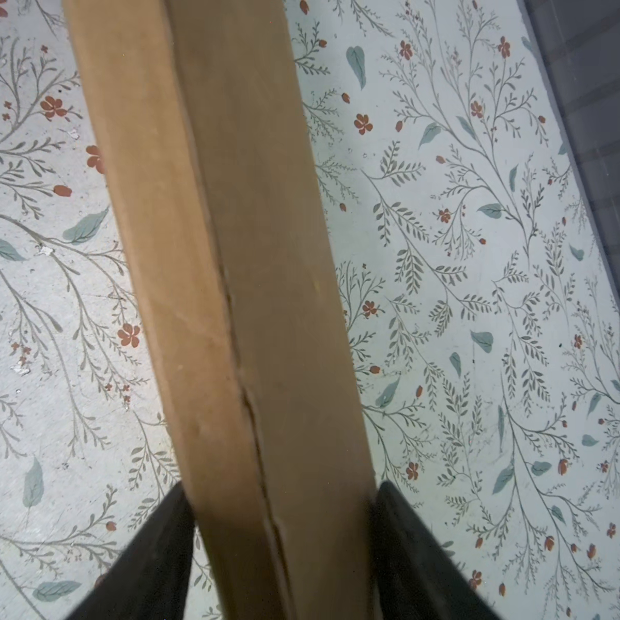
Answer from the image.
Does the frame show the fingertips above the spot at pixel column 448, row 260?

No.

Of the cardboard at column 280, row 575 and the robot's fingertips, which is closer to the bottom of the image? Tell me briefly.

The cardboard at column 280, row 575 is closer to the bottom edge than the robot's fingertips.

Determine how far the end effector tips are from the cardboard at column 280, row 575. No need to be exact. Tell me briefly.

Distance is 2 cm.

